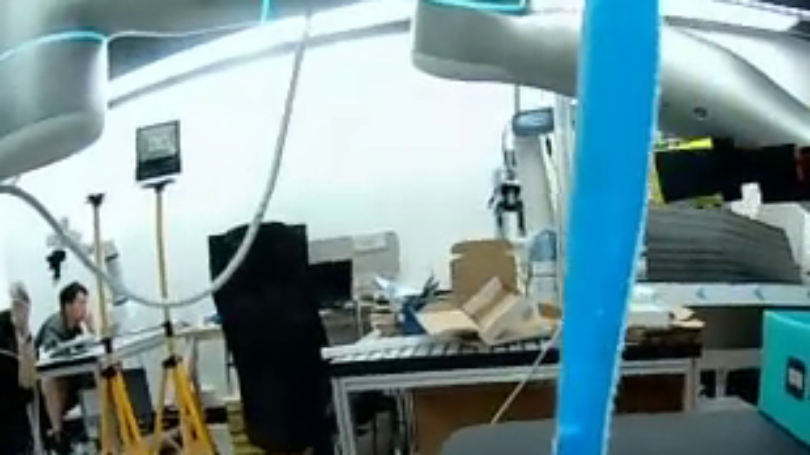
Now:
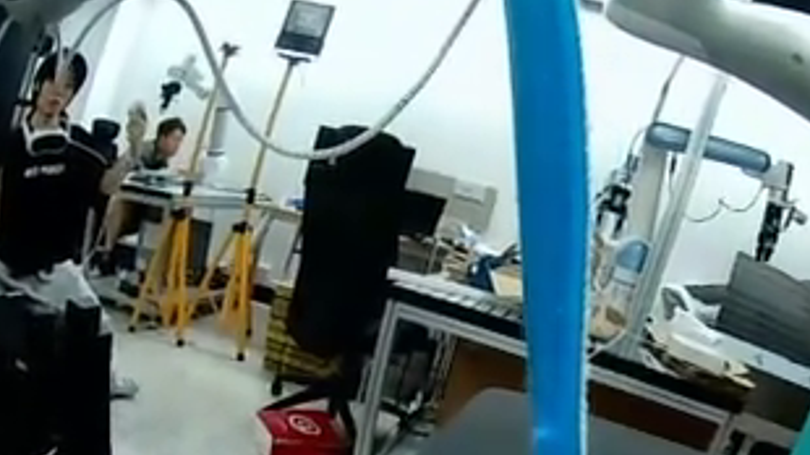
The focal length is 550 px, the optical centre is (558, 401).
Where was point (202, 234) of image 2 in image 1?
[138, 381]
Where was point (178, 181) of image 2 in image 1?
[97, 342]
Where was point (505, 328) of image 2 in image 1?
[452, 362]
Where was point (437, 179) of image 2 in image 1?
[334, 243]
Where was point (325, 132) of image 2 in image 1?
[214, 241]
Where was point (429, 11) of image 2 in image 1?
[262, 88]
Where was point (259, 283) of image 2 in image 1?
[209, 406]
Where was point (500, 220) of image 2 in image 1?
[409, 258]
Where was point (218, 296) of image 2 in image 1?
[175, 434]
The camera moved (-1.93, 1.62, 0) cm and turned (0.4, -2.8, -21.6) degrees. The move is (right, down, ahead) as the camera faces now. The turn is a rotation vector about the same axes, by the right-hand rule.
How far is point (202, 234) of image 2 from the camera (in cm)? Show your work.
Match in image 1: (138, 381)
Lens distortion: too large to triangulate
Depth ~ 263.1 cm
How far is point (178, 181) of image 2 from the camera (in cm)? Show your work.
Match in image 1: (97, 342)
Lens distortion: too large to triangulate
Depth ~ 227.0 cm
